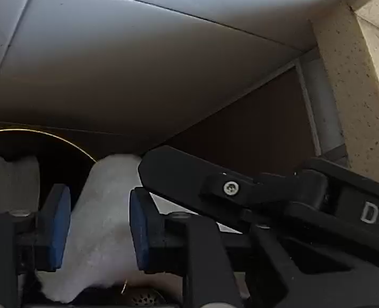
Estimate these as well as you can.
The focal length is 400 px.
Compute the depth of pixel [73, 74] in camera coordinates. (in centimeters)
Roughly 31.5 cm.
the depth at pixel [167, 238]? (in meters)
Roughly 0.098 m.
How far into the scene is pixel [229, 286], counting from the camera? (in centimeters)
Roughly 7.4 cm.
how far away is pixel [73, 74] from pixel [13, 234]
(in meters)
Roughly 0.254 m.
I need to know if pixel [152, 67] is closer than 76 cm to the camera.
Yes.
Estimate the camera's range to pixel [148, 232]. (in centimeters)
Roughly 10.2 cm.
